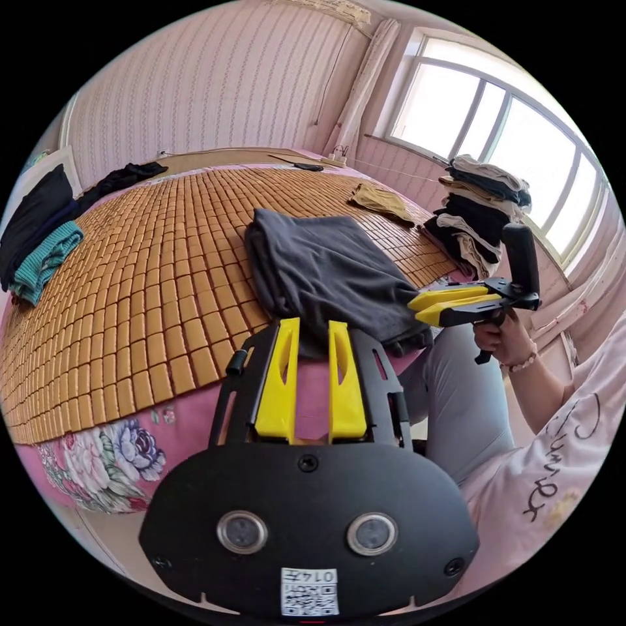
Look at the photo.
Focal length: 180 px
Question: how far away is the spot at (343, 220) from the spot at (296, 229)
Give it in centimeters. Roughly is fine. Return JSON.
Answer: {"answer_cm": 12}

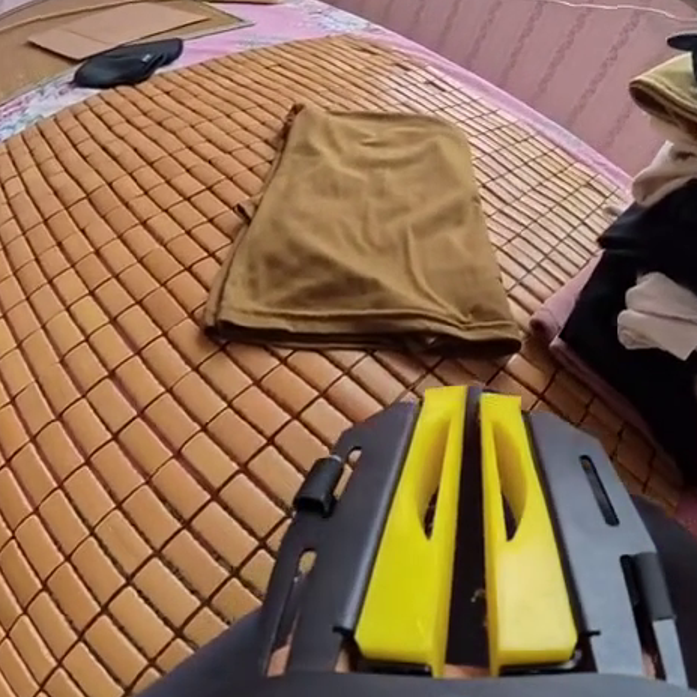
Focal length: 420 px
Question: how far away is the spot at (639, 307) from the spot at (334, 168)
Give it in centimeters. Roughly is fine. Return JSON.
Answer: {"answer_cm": 30}

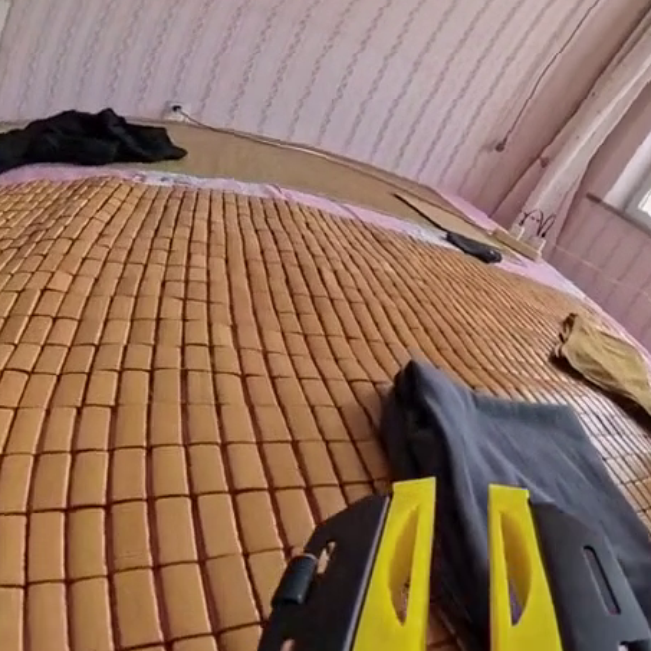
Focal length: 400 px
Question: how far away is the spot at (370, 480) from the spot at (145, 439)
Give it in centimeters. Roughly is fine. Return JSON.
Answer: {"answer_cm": 15}

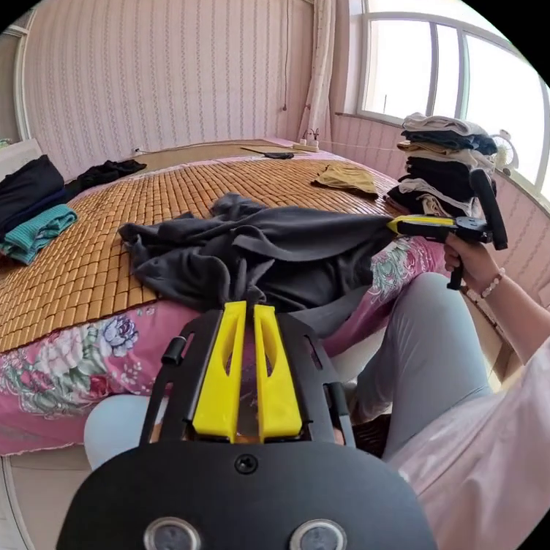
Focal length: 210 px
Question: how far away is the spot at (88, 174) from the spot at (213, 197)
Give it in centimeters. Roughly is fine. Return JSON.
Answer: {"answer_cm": 89}

